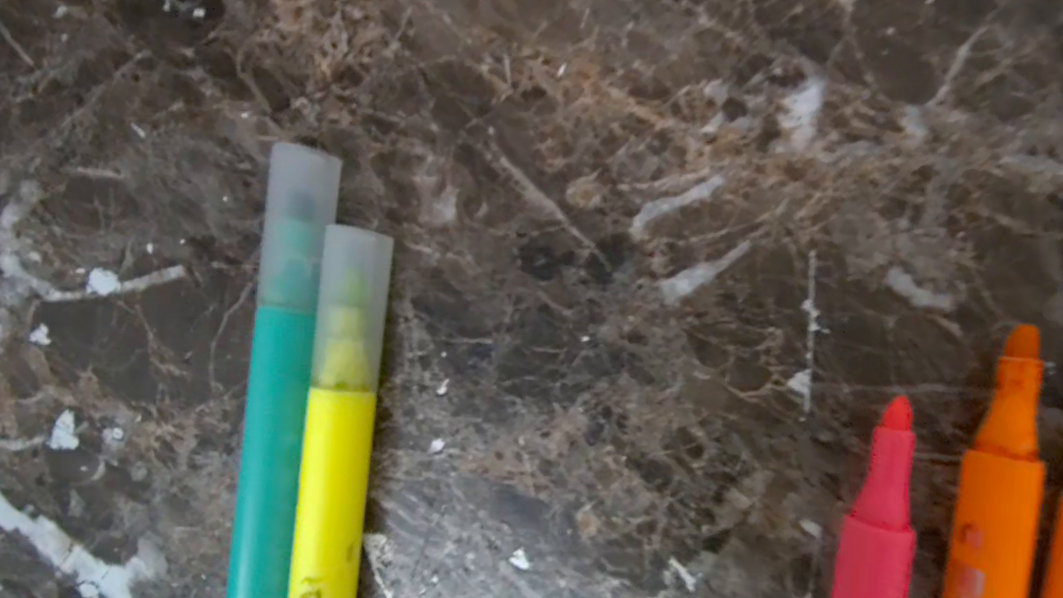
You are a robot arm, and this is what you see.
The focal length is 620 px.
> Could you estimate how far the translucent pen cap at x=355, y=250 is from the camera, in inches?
Around 5.6 inches.
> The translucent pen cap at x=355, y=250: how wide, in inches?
Around 0.6 inches.
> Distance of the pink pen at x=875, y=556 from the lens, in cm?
Around 13.1 centimeters.
